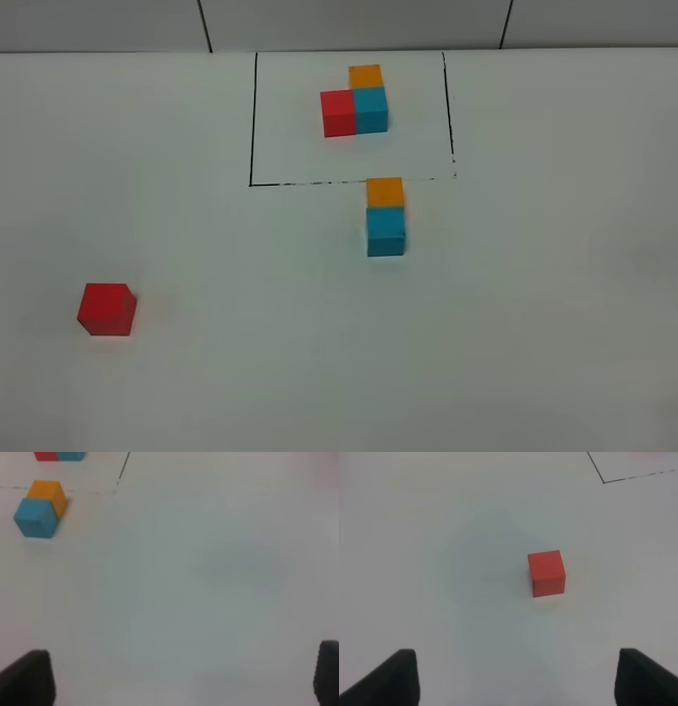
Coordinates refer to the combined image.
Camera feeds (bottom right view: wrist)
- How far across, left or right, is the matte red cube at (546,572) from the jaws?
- right: 4.9 centimetres
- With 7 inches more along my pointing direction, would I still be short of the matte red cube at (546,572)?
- yes
